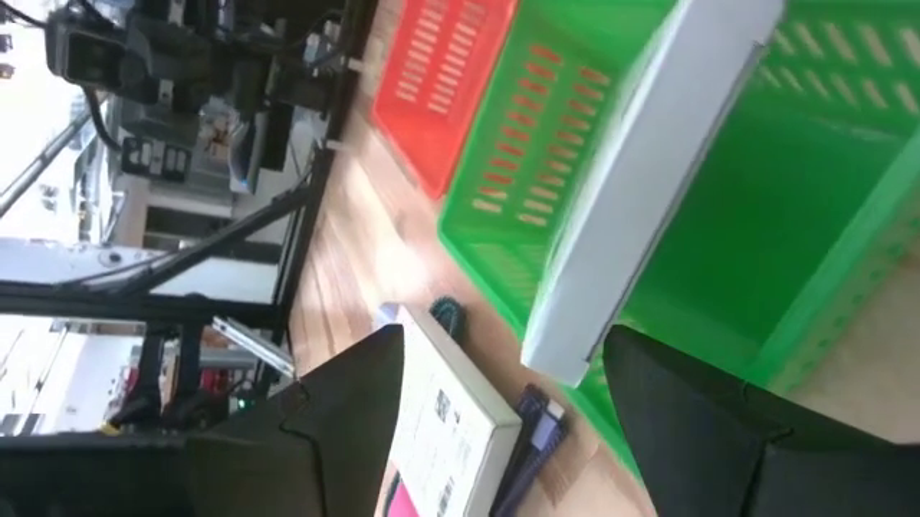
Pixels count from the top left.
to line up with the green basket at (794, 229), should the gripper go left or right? right
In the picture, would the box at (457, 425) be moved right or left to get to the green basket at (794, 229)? right
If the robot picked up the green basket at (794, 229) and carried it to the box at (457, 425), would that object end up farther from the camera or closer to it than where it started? farther
